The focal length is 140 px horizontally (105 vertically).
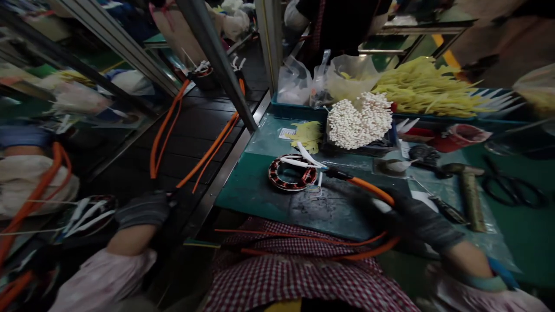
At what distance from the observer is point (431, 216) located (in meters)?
0.23

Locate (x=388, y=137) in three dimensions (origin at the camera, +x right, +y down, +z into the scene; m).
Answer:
(0.342, -0.077, 0.409)

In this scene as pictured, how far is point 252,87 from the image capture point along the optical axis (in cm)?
67.9

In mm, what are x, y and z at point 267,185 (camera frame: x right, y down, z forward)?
(-24, 114, 402)

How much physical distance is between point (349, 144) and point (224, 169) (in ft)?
1.24

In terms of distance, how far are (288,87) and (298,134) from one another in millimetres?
234

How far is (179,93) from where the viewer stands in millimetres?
621

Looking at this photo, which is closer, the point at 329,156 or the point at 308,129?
the point at 329,156

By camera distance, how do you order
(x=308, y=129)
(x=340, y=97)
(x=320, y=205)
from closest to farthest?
(x=320, y=205)
(x=340, y=97)
(x=308, y=129)

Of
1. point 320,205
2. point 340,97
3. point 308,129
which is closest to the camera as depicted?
point 320,205

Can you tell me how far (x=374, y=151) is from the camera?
0.39 metres

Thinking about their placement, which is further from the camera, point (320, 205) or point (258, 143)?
point (258, 143)

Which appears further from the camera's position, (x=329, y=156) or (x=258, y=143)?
(x=258, y=143)

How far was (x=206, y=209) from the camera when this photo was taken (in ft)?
1.26

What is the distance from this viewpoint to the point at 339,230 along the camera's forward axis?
32.4 cm

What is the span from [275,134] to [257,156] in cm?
13.1

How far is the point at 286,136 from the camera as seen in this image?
488 millimetres

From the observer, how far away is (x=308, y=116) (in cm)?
50.6

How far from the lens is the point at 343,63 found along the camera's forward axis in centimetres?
42.1

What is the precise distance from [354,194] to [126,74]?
3.481ft

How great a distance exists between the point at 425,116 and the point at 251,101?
1.979 feet

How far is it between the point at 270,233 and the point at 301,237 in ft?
0.30

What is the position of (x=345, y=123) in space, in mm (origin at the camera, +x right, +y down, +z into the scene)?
(168, -108, 327)
